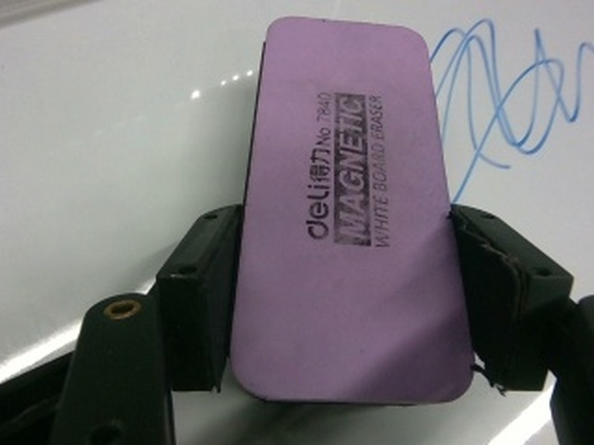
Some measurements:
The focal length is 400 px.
Question: How far from the camera would you say the purple magnetic whiteboard eraser seen at column 349, row 203 is? I need it in millimetres. Return JSON.
Answer: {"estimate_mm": 88}

Question: Give a pixel on the scribble, and its distance along the optical axis in millimetres. Return JSON.
Answer: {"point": [515, 102], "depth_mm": 167}

